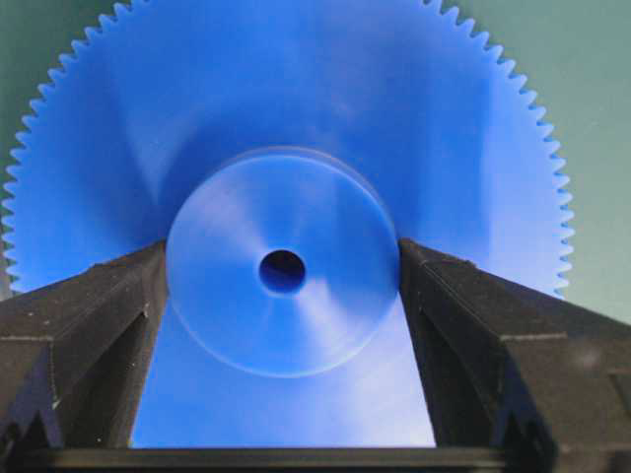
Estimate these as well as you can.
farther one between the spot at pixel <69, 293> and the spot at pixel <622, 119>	spot at pixel <622, 119>
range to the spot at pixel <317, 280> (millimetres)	163
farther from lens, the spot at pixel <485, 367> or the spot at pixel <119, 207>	spot at pixel <119, 207>
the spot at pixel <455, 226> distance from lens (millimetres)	178
